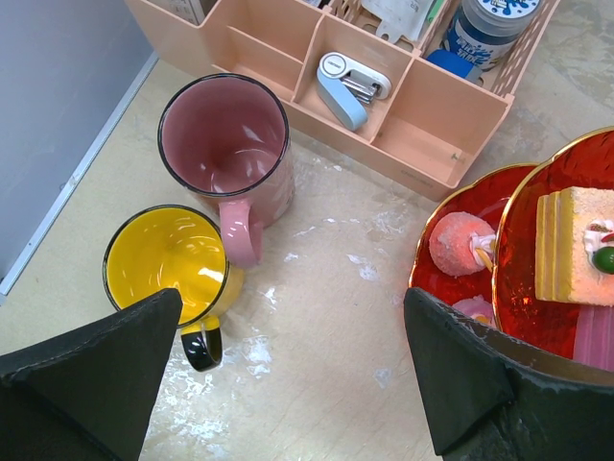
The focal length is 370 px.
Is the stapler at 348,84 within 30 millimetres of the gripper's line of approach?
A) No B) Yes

A

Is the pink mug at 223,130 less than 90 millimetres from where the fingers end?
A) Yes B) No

B

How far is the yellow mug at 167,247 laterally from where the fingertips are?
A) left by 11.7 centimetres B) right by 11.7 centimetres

A

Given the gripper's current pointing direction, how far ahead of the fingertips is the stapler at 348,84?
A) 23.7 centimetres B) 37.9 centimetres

A

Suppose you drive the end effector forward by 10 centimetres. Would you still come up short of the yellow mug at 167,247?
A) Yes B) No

A

